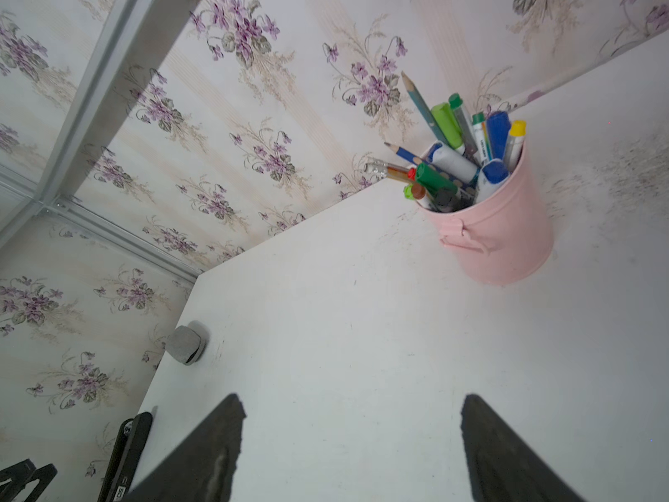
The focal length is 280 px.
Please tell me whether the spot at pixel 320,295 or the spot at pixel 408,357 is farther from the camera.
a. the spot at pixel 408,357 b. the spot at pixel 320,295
b

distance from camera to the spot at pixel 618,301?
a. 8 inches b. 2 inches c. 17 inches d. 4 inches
a

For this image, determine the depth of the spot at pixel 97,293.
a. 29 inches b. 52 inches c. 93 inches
a

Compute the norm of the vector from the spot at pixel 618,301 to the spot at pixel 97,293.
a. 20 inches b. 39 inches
b

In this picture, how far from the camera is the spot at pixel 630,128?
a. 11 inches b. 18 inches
a

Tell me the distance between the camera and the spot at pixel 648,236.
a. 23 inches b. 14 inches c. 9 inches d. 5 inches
c

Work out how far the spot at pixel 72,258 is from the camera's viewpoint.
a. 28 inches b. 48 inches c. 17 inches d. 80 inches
a

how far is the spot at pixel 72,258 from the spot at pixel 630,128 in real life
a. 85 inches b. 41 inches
b

